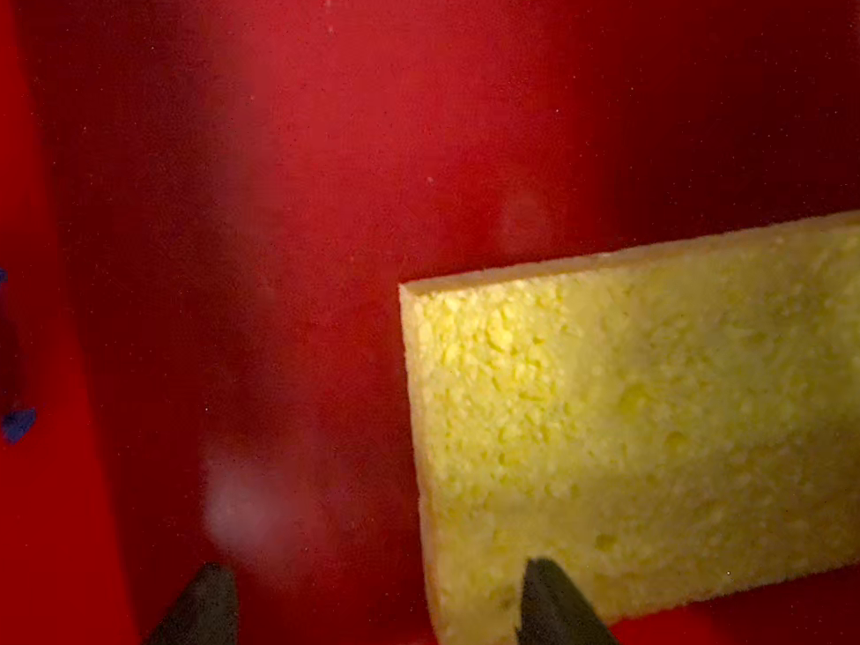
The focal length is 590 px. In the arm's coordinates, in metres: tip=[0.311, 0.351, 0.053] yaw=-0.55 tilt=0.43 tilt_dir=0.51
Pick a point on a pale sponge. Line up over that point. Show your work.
Pale sponge: pixel (674, 403)
Going straight down, the gripper lands at: (342, 474)
Gap right in the image ≈ 0.068 m
Gap up in the image ≈ 0.019 m
Image right, in the arm's axes = (cos(yaw), sin(yaw)) = (cos(-0.55), sin(-0.55)) = (0.853, -0.523)
Image up, in the arm's axes = (-sin(yaw), cos(yaw)) = (0.523, 0.853)
Move = gap right × image right + gap up × image up = 0.068 × (0.853, -0.523) + 0.019 × (0.523, 0.853) = (0.068, -0.019) m
Target = tip + move = (0.311, 0.351) + (0.068, -0.019) = (0.379, 0.332) m
Length of the move = √(0.068² + (-0.019)²) = 0.071 m
Lined up before the move (within 0.02 m)? 0.071 ≥ 0.02, so no
